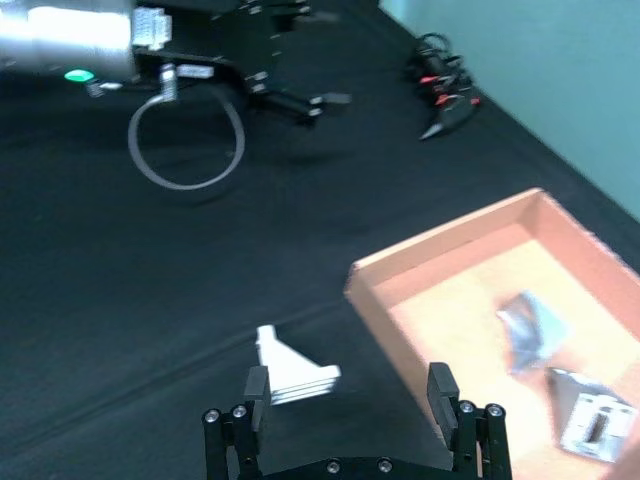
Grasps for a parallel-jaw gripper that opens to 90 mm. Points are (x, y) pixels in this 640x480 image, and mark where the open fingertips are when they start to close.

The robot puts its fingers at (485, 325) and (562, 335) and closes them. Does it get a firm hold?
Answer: Yes

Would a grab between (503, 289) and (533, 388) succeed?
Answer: Yes

